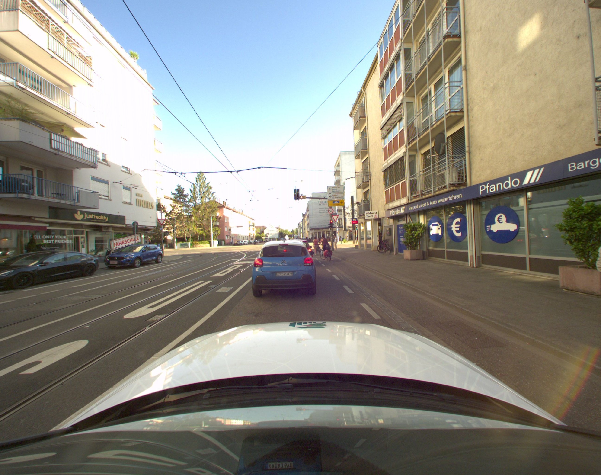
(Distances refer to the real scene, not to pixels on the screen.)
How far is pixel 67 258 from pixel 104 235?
10.4 m

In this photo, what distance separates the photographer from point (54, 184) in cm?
1508

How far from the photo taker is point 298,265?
574 cm

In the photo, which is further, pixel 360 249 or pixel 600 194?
pixel 360 249

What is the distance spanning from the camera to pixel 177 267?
532 inches

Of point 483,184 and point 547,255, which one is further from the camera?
point 483,184

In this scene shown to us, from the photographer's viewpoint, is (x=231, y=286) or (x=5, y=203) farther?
(x=5, y=203)

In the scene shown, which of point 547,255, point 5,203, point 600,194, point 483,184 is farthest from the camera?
point 5,203

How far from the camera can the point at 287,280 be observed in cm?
563

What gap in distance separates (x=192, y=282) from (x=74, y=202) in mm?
14153

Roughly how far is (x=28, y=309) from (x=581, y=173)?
42.7ft

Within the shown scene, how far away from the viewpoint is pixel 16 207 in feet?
39.8

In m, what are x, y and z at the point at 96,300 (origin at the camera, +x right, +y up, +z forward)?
(-5.78, -1.75, 6.23)

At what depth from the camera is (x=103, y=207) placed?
57.6 ft

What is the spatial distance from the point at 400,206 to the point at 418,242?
233 cm

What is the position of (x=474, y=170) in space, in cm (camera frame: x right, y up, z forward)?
(613, 234, 810)

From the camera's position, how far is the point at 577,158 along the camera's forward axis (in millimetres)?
4768

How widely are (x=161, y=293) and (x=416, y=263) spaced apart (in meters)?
9.78

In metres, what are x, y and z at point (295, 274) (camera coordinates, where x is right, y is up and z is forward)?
(-0.24, -0.97, 5.67)

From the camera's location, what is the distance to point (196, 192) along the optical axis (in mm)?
57345

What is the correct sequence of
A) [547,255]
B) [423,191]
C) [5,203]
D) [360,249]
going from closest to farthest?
[547,255] < [423,191] < [5,203] < [360,249]

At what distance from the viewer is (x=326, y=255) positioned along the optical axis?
14601mm

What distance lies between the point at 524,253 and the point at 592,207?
98.7 inches
